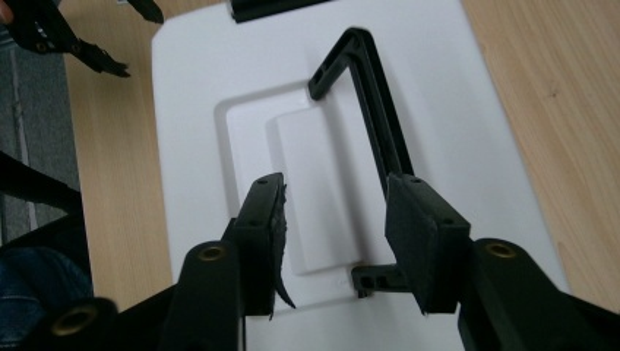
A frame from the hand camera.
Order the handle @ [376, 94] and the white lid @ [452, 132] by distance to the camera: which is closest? handle
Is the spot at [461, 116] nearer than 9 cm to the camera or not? No.
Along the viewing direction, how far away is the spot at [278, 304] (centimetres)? 14.5
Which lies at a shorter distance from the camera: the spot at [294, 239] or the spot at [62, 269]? spot at [294, 239]
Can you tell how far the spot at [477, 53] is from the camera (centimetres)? 16.3
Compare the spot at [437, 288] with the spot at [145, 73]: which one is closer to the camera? spot at [437, 288]
